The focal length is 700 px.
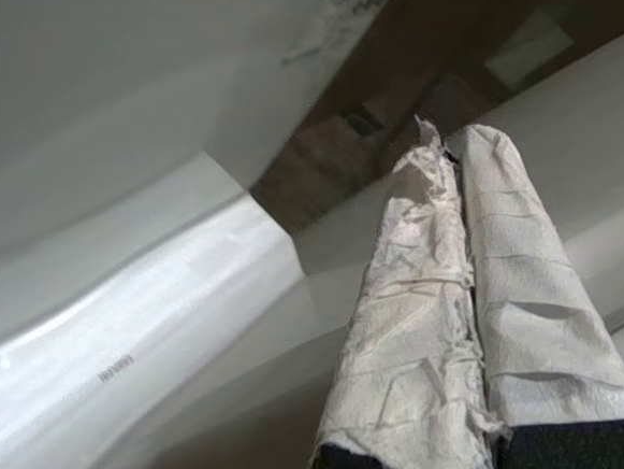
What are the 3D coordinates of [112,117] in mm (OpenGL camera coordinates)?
(-83, 50, -302)

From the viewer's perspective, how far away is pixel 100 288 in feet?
1.376

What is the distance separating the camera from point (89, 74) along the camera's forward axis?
265 millimetres

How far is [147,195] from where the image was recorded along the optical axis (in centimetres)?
39.7

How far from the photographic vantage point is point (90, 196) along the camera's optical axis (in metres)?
0.346

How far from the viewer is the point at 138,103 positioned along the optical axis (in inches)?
12.17

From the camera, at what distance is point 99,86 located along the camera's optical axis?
0.276 m

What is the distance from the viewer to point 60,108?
26.7 cm

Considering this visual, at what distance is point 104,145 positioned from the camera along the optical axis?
1.043 ft

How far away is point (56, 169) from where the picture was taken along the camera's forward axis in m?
0.301

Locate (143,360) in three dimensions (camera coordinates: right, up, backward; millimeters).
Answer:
(-94, -71, -413)

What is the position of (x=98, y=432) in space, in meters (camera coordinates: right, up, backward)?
(-0.110, -0.103, -0.383)

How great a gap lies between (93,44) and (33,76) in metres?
0.024
